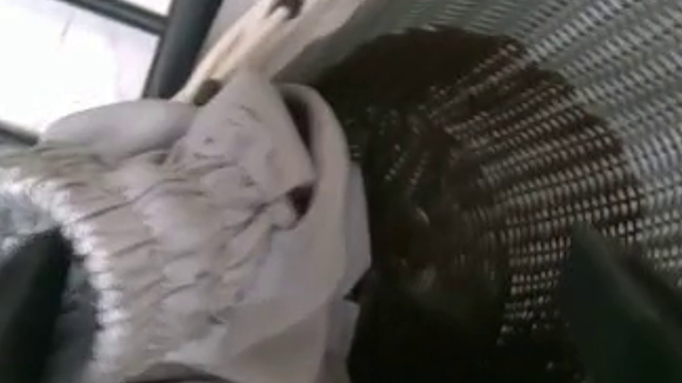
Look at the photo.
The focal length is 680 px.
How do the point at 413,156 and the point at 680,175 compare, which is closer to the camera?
point at 680,175
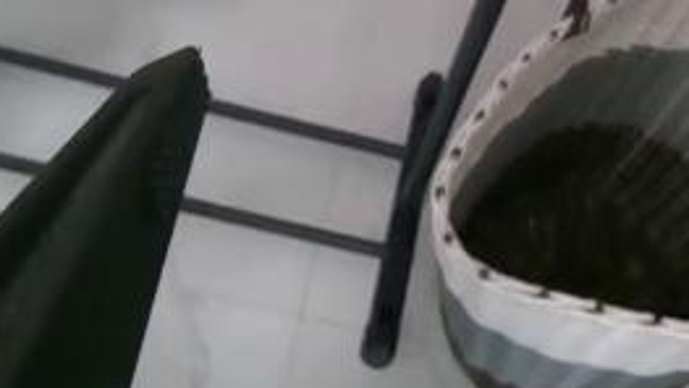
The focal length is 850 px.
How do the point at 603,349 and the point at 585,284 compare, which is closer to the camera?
point at 603,349
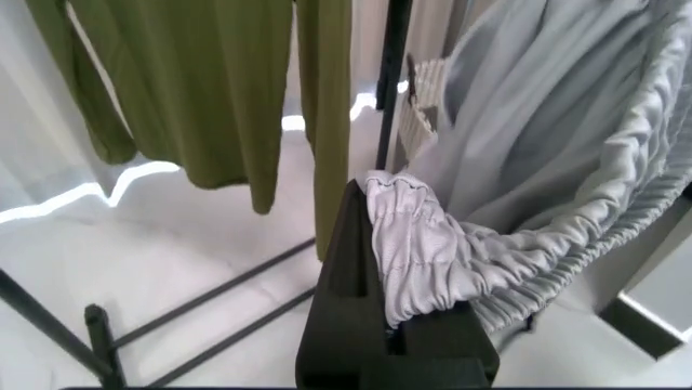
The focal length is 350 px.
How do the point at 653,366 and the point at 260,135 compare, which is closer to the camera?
point at 260,135
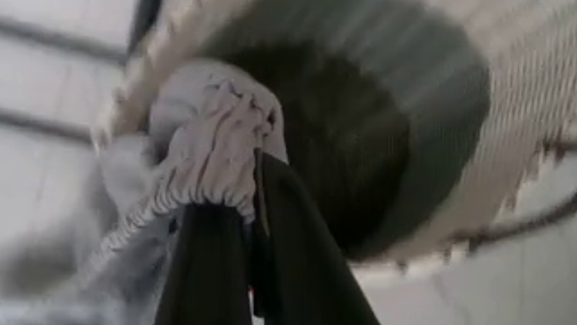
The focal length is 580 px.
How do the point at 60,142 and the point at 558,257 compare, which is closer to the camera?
point at 60,142
